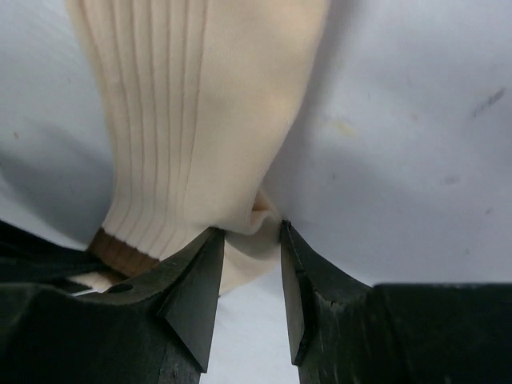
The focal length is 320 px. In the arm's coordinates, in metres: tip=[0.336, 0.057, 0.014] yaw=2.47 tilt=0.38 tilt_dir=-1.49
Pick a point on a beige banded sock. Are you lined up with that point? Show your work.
Beige banded sock: at (202, 79)
Going straight down, the gripper lands at: (251, 229)
Error right in the image ≈ -0.018 m
Error up in the image ≈ 0.068 m
Image right, in the arm's axes = (cos(yaw), sin(yaw)) = (cos(2.47), sin(2.47)) = (-0.783, 0.622)
Image up, in the arm's axes = (-sin(yaw), cos(yaw)) = (-0.622, -0.783)
Move = error right * image right + error up * image up = -0.018 * (-0.783, 0.622) + 0.068 * (-0.622, -0.783) = (-0.028, -0.064) m
Target = tip + move = (0.336, 0.057) + (-0.028, -0.064) = (0.308, -0.007) m
Length of the move = sqrt((-0.028)^2 + (-0.064)^2) = 0.070 m
Lined up (within 0.02 m)? 0.070 >= 0.02, so no
